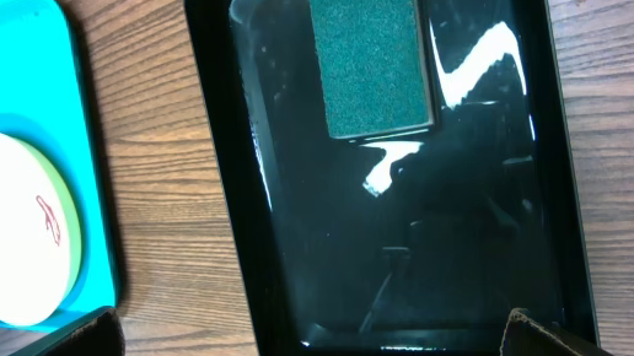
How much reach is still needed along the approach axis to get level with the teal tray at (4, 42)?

That'd be 310 mm.

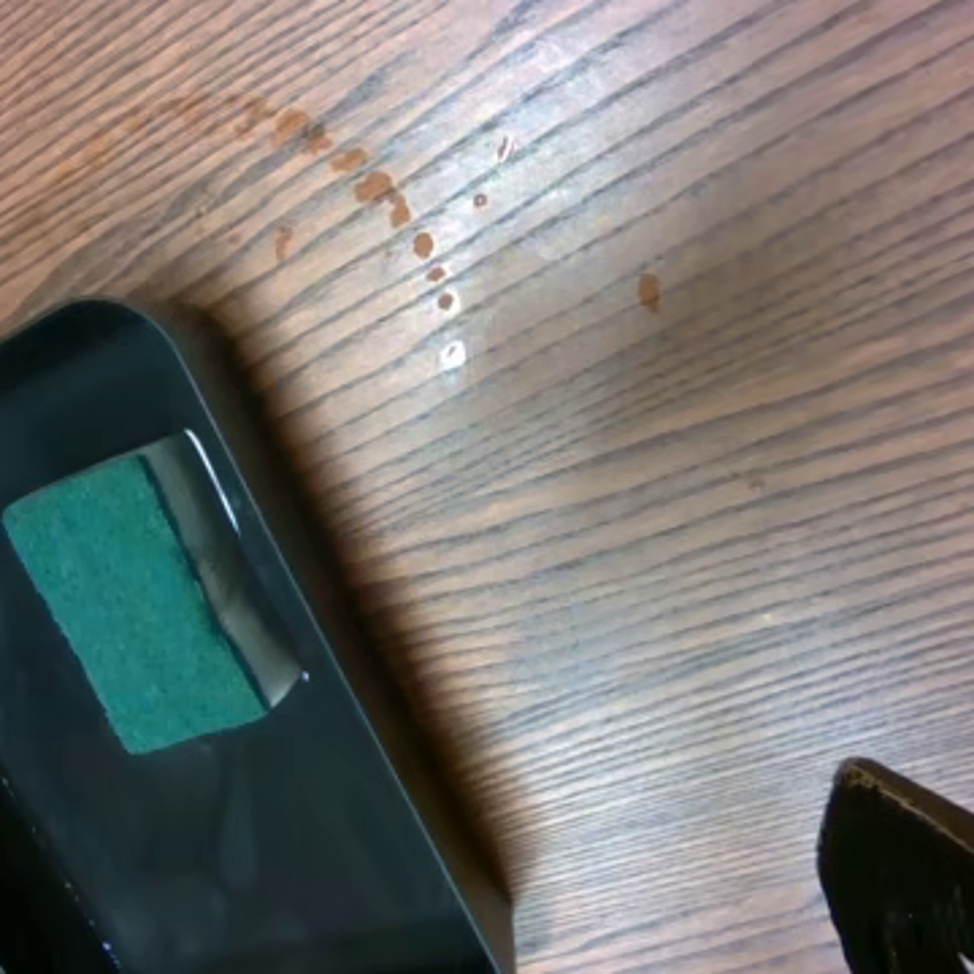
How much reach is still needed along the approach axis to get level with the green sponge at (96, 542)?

That'd be 160 mm.

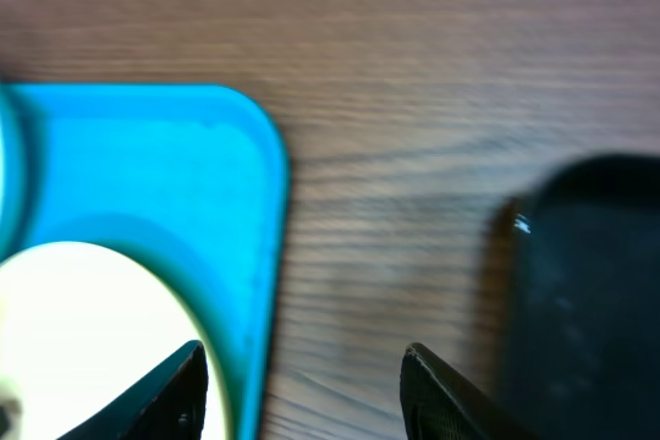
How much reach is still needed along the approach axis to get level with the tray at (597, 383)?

That'd be 39 mm.

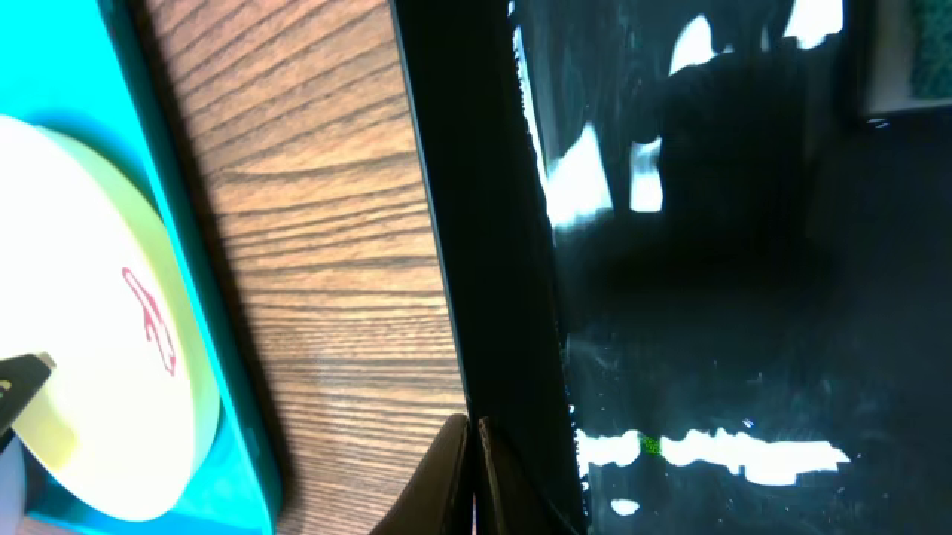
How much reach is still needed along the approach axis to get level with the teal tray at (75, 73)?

That'd be 132 mm.

